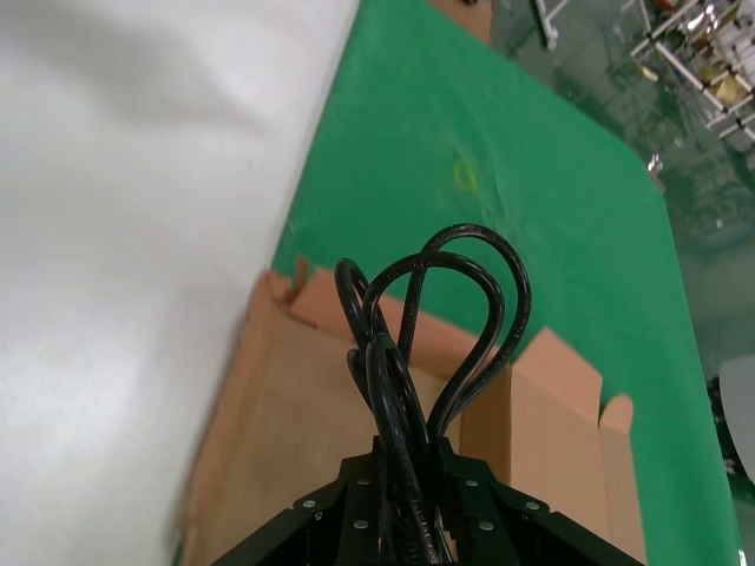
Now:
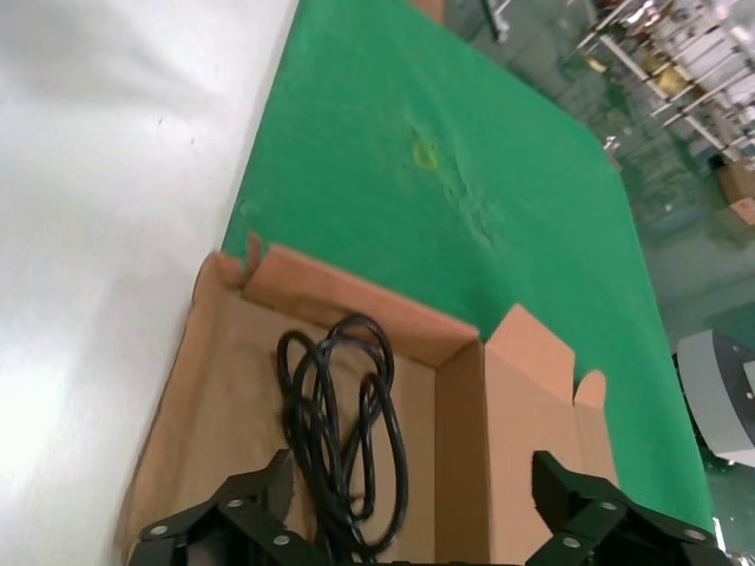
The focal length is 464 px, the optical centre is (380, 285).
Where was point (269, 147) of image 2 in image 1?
[318, 169]
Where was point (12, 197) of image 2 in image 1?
[95, 214]
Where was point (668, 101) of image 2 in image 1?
[725, 112]
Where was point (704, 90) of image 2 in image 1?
out of view
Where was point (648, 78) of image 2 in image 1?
[704, 88]
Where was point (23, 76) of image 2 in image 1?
[107, 104]
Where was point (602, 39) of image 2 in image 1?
[657, 46]
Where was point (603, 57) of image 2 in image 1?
[657, 64]
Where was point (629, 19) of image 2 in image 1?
[688, 25]
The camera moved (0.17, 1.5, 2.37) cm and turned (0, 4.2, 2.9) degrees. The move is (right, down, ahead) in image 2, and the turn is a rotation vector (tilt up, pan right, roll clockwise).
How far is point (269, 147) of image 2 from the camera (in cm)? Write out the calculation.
Match in image 1: (318, 169)
Lens distortion: small
With the camera's turn undone = (318, 169) rotated by (0, -4.2, -2.9) degrees = (277, 172)
Shift in y = 172 - 147 = 25 px
Pixels from centre = 172 - 285 = -113 px
Depth = (focal length · move down - pixels from centre · move ahead) / shift = (464 · 1.5 - (-113) · 2.37) / 25 = (696 - (-267.81)) / 25 = 963.81 / 25 = 38.6 cm
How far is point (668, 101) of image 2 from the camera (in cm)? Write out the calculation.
Match in image 1: (725, 112)
Lens distortion: small
With the camera's turn undone = (725, 112) rotated by (0, -4.2, -2.9) degrees = (666, 105)
Shift in y = 105 - 101 = 4 px, too small to triangulate
Depth ≈ 397.0 cm
